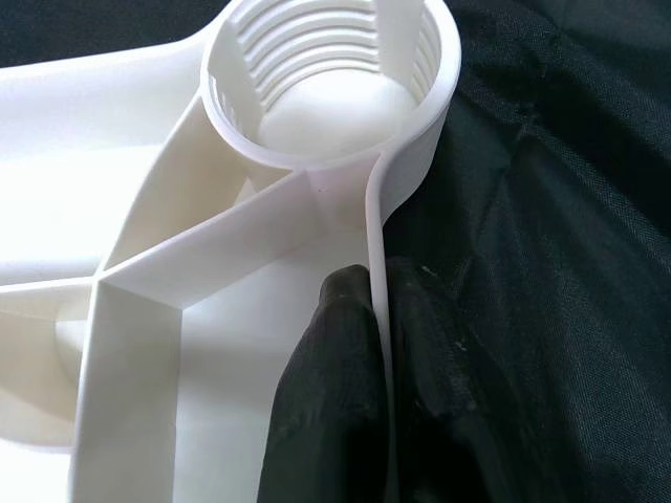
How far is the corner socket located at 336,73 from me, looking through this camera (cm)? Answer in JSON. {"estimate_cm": 14.1}
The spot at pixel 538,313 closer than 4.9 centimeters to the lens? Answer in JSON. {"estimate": false}
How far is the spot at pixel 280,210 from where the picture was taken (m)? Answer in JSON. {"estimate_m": 0.100}
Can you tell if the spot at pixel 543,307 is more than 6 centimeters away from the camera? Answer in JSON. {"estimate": true}
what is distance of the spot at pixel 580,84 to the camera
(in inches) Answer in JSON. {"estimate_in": 4.7}
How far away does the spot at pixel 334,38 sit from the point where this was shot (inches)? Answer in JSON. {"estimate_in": 5.1}
